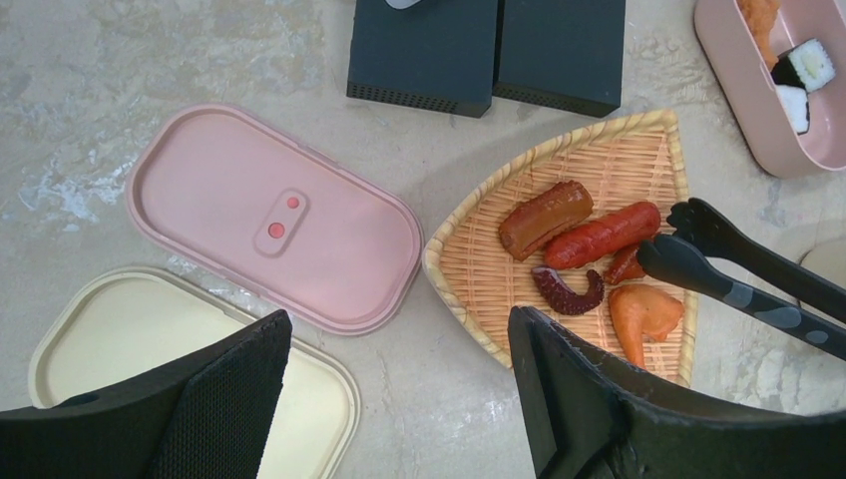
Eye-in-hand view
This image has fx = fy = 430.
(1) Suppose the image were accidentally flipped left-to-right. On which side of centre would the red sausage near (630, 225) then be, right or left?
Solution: Left
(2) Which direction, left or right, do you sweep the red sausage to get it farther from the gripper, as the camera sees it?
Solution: Right
